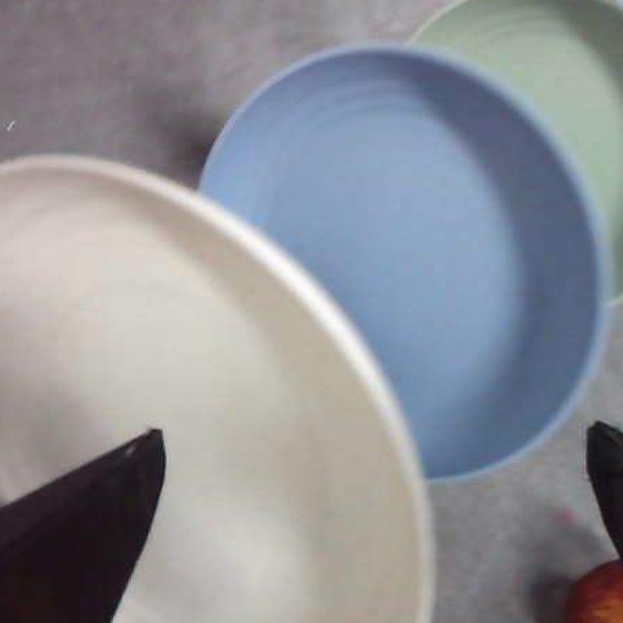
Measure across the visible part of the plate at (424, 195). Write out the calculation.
Real size ≈ 18.5 cm
Edges: (298, 64), (569, 406)
Size in pixels = √((569 − 298)² + (406 − 64)²) = 436 px
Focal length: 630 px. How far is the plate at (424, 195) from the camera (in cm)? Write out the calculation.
Distance from the camera = focal length × real size ÷ size in pixels = 630 × 18.5 ÷ 436 = 26.7 cm
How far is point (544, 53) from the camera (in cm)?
36.7
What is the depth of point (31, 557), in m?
0.087
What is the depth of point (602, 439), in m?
0.126
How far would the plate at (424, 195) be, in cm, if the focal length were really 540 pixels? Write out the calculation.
Distance from the camera = focal length × real size ÷ size in pixels = 540 × 18.5 ÷ 436 = 22.9 cm
